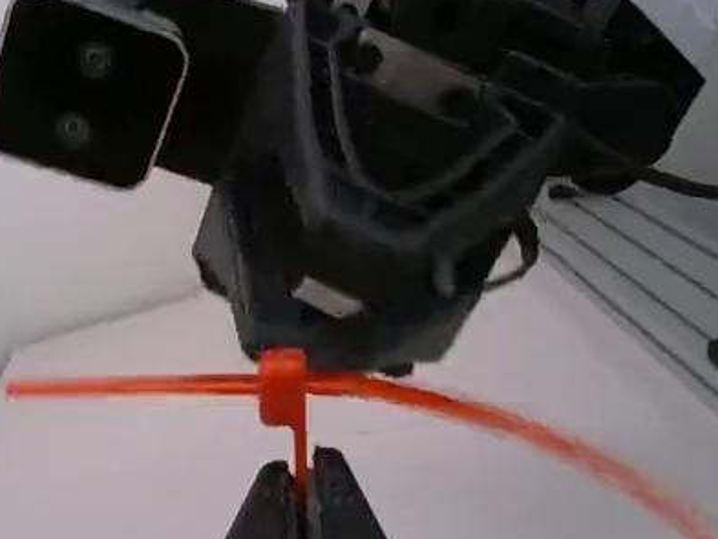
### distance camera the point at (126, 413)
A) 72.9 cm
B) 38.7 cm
A

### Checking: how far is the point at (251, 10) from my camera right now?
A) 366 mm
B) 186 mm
B

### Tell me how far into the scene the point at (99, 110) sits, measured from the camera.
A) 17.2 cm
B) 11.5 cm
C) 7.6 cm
A

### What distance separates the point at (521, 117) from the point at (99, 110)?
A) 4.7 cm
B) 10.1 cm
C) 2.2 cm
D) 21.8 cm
B

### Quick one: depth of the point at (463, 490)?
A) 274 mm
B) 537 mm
B

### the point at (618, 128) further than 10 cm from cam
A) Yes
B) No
A

